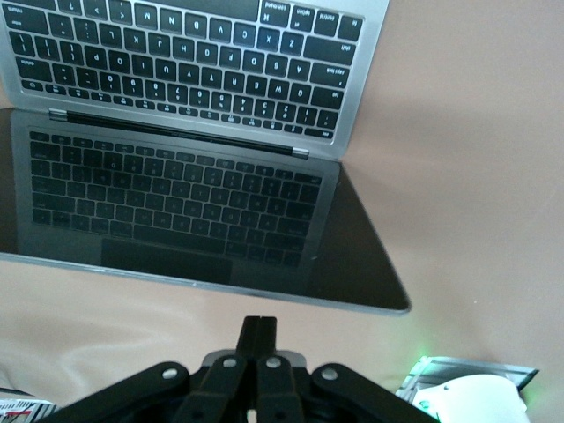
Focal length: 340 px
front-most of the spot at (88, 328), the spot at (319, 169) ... the spot at (319, 169)
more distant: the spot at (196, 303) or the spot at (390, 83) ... the spot at (196, 303)
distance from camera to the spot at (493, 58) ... 11.2 inches
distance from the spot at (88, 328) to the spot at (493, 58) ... 22.3 inches
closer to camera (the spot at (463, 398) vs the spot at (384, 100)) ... the spot at (384, 100)
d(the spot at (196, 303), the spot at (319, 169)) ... 10.0 inches
